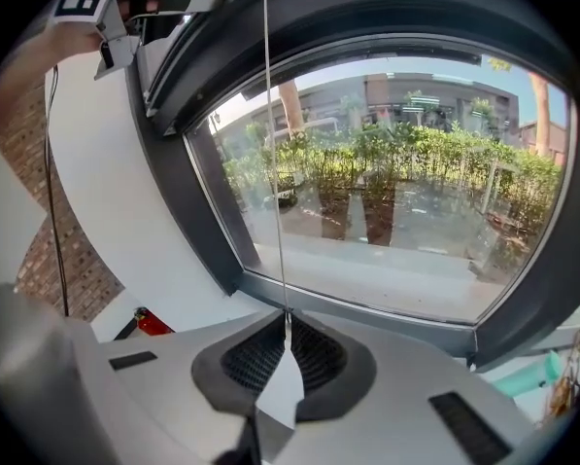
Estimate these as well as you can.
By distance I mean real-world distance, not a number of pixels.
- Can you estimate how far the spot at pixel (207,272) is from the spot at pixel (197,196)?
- 29.3 cm.
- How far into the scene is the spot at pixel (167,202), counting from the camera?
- 35.8 cm.
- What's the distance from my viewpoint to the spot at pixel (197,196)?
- 42.0 cm.
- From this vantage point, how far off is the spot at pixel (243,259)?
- 59.3 cm.
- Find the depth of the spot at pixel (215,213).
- 47.5 cm.
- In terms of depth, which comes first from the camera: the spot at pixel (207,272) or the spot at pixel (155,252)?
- The spot at pixel (155,252).
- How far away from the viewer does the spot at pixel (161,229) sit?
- 36.6 cm.
